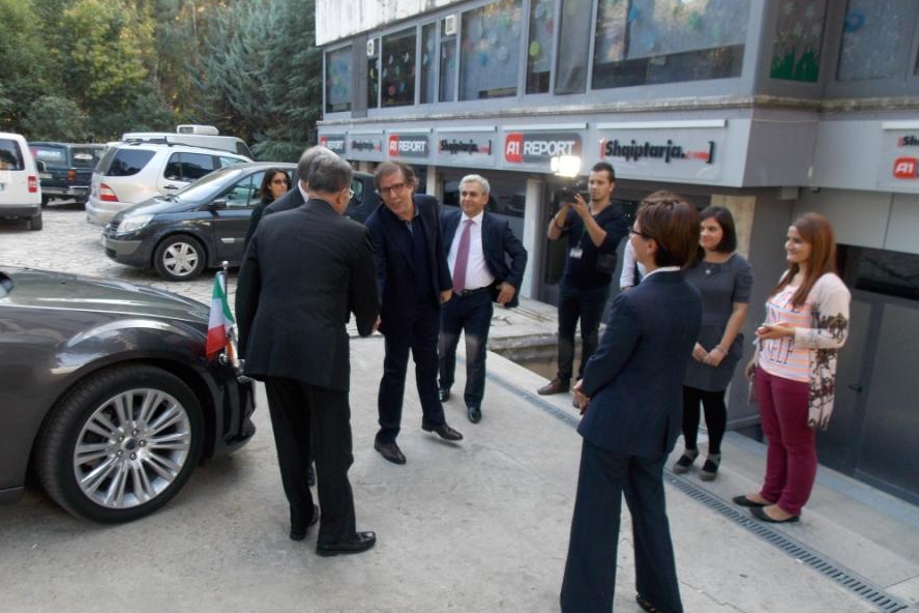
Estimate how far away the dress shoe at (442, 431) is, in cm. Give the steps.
Opposite edges: (424, 422), (461, 441)
Physical span parallel to the image plane ≈ 27.0 cm
Apparent span = √((461 − 424)² + (441 − 422)²) = 42 px
Focal length ≈ 700 px
Distance from the camera = focal length × physical span / apparent span = 700 × 27.0 / 42 = 450.0 cm
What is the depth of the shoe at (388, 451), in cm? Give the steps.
Opposite edges: (375, 438), (405, 463)
Physical span parallel to the image plane ≈ 24.0 cm
Apparent span = √((405 − 375)² + (463 − 438)²) = 39 px
Distance from the camera = focal length × physical span / apparent span = 700 × 24.0 / 39 = 430.8 cm
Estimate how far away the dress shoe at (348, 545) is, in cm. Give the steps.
Opposite edges: (316, 553), (376, 537)
Physical span parallel to the image plane ≈ 28.1 cm
Apparent span = √((376 − 316)² + (553 − 537)²) = 62 px
Distance from the camera = focal length × physical span / apparent span = 700 × 28.1 / 62 = 317.3 cm
